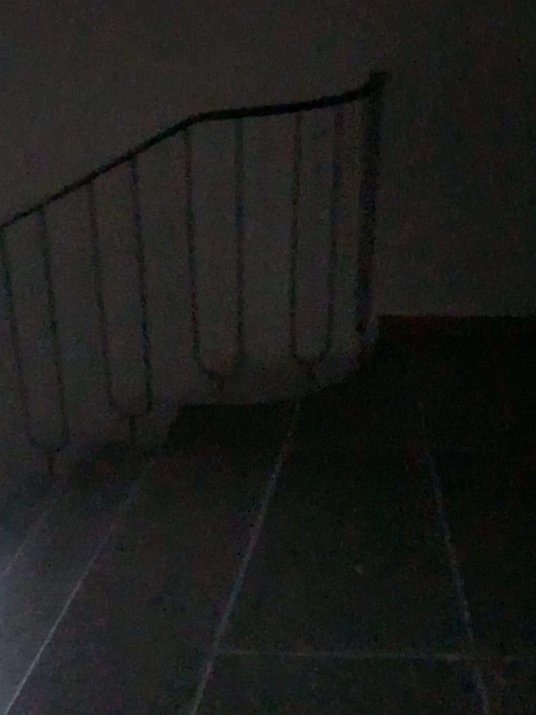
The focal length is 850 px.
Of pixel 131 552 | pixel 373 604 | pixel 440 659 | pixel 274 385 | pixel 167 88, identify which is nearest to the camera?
pixel 440 659

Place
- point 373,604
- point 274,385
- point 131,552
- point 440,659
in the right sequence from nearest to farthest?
1. point 440,659
2. point 373,604
3. point 131,552
4. point 274,385

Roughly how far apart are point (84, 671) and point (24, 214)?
1664 mm

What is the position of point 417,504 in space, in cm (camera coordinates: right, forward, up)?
(38, 222, -38)

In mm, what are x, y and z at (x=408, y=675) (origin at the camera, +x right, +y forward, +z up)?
(284, 1755, -638)

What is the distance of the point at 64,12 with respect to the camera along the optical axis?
2567 mm

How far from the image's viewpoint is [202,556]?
2064 mm

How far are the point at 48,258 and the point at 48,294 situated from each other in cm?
13

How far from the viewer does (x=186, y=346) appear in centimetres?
306

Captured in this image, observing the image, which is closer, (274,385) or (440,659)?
(440,659)

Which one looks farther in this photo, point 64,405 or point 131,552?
point 64,405

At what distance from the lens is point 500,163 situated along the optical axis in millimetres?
2725

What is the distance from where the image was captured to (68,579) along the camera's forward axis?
2163 mm

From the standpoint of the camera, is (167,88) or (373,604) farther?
(167,88)

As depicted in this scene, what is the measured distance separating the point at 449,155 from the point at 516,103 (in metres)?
0.26

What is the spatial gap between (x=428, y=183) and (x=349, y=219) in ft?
0.94

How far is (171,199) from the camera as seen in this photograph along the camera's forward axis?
2.82 meters

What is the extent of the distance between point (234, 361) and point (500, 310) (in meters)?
0.96

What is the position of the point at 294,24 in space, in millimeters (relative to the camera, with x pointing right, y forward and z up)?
(80, 2547, 1019)

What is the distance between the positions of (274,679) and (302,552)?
372 mm

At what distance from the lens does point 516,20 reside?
251 centimetres

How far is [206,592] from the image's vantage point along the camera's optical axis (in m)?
1.96

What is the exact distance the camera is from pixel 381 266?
2.95 meters
